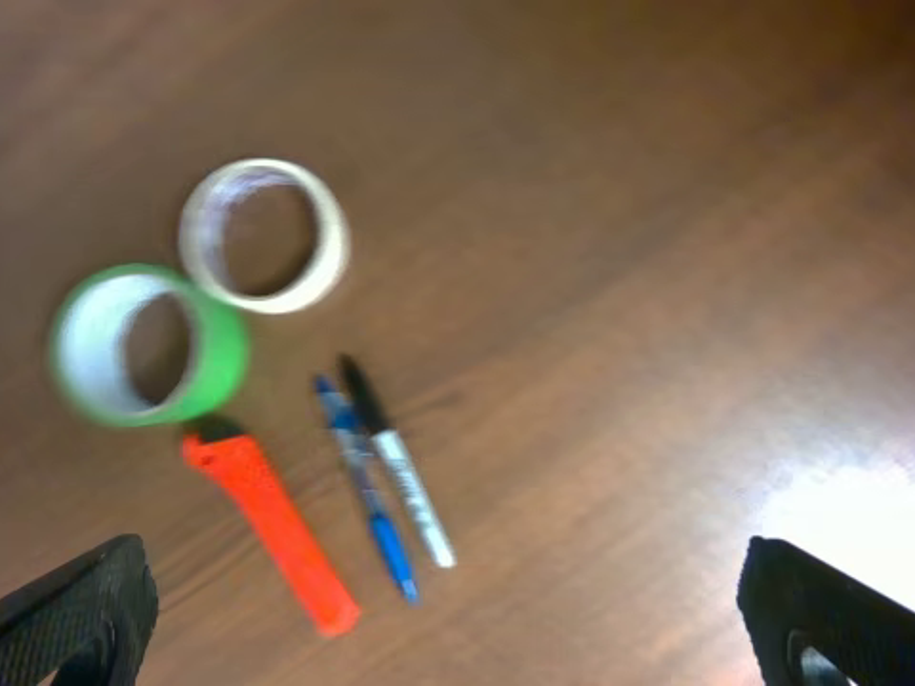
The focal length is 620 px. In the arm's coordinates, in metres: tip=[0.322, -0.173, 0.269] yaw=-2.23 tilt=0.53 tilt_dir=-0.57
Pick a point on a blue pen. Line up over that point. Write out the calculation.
Blue pen: at (340, 418)
Where the gripper would land: (476, 445)
Error right in the picture ≈ -0.083 m
Error up in the picture ≈ 0.016 m
Picture right, in the arm's axes = (cos(yaw), sin(yaw)) = (cos(-2.23), sin(-2.23)) = (-0.612, -0.790)
Picture up, in the arm's axes = (-sin(yaw), cos(yaw)) = (0.790, -0.612)
Move = error right × picture right + error up × picture up = -0.083 × (-0.612, -0.790) + 0.016 × (0.790, -0.612) = (0.063, 0.056) m
Goal = tip + move = (0.322, -0.173) + (0.063, 0.056) = (0.385, -0.117) m
Length of the move = √(0.063² + 0.056²) = 0.084 m
Lined up already (within 0.02 m)? 0.084 ≥ 0.02, so no
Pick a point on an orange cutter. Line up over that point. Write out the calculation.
Orange cutter: at (222, 450)
Where the gripper would land: (476, 445)
Error right in the picture ≈ -0.150 m
Error up in the picture ≈ -0.004 m
Picture right, in the arm's axes = (cos(yaw), sin(yaw)) = (cos(-2.23), sin(-2.23)) = (-0.612, -0.790)
Picture up, in the arm's axes = (-sin(yaw), cos(yaw)) = (0.790, -0.612)
Move = error right × picture right + error up × picture up = -0.150 × (-0.612, -0.790) + (-0.004) × (0.790, -0.612) = (0.089, 0.121) m
Goal = tip + move = (0.322, -0.173) + (0.089, 0.121) = (0.411, -0.052) m
Length of the move = √(0.089² + 0.121²) = 0.150 m
Lined up already (within 0.02 m)? 0.150 ≥ 0.02, so no
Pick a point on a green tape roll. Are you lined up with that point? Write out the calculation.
Green tape roll: at (103, 303)
Where the gripper would land: (476, 445)
Error right in the picture ≈ -0.214 m
Error up in the picture ≈ 0.080 m
Picture right, in the arm's axes = (cos(yaw), sin(yaw)) = (cos(-2.23), sin(-2.23)) = (-0.612, -0.790)
Picture up, in the arm's axes = (-sin(yaw), cos(yaw)) = (0.790, -0.612)
Move = error right × picture right + error up × picture up = -0.214 × (-0.612, -0.790) + 0.080 × (0.790, -0.612) = (0.194, 0.120) m
Goal = tip + move = (0.322, -0.173) + (0.194, 0.120) = (0.516, -0.053) m
Length of the move = √(0.194² + 0.120²) = 0.228 m
Lined up (within 0.02 m)? 0.228 ≥ 0.02, so no
